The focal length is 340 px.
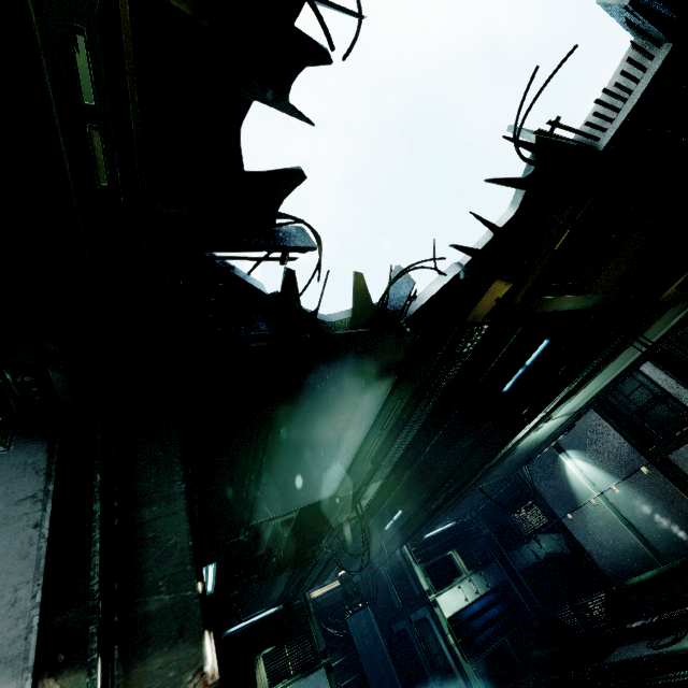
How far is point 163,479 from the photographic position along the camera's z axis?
1501 mm

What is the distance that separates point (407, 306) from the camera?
3182 mm

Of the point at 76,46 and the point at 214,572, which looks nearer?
the point at 76,46

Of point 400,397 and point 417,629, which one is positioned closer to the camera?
point 400,397

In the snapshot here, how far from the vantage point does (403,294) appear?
3.01m

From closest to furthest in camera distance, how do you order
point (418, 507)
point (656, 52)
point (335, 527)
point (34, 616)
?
point (34, 616) → point (656, 52) → point (335, 527) → point (418, 507)

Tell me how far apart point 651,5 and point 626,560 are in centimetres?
1200

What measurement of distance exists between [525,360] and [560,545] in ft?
26.9

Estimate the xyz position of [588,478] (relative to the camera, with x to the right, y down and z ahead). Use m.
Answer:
(6.96, 3.84, 9.79)

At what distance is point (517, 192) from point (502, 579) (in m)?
14.1

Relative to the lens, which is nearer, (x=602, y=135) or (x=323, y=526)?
(x=602, y=135)

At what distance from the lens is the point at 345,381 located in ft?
11.1

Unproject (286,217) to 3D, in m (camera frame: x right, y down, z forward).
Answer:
(-0.34, -0.74, 2.02)

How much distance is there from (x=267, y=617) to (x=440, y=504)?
19.3ft

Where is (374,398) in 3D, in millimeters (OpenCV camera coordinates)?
(344, 610, 3867)

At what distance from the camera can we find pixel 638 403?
8.62m

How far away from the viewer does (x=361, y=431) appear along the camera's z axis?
14.2ft

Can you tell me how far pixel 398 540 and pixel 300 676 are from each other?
182 inches

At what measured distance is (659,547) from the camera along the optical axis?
851 cm

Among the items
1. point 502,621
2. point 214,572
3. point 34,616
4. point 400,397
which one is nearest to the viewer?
point 34,616

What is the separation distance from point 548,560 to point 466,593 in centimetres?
294

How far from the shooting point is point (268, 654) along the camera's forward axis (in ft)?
30.4

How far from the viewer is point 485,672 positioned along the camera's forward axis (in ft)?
33.6
